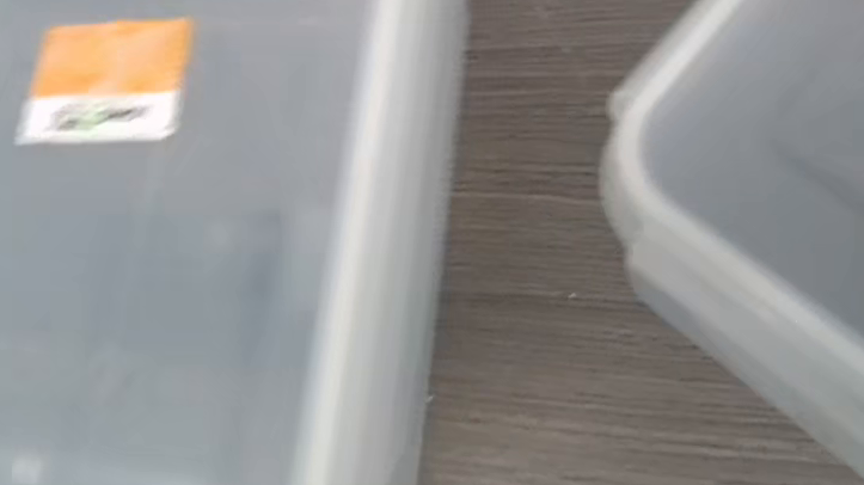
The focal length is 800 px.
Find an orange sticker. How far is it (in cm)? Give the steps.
Position in the image: (110, 68)
Opposite edges: (32, 83), (183, 79)
Apparent span = √((183 − 32)² + (83 − 79)²) = 151 px
Physical span ≈ 4.0 cm
Depth = focal length × physical span ÷ apparent span = 800 × 4.0 ÷ 151 = 21.2 cm
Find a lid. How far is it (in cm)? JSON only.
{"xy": [38, 431], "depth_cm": 17.3}
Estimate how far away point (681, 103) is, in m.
0.194
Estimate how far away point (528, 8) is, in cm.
30.4
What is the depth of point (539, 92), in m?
0.290
